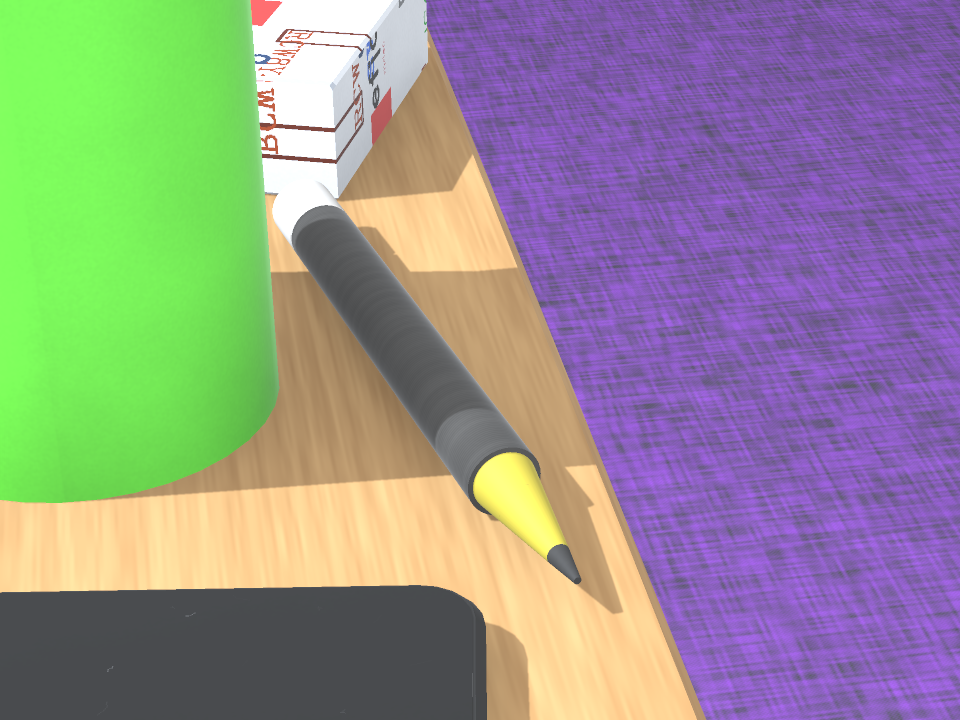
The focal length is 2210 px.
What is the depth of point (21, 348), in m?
0.362
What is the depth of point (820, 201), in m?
2.228
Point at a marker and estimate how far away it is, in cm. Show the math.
Pixel: (422, 370)
Edge pixels: (404, 405), (461, 362)
Span in the image = √((461 - 404)² + (405 - 362)²) = 71 px
Real span ≈ 1.3 cm
Distance from the camera = focal length × real span / span in the image = 2210 × 1.3 / 71 = 40.5 cm
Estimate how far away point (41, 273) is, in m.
0.355
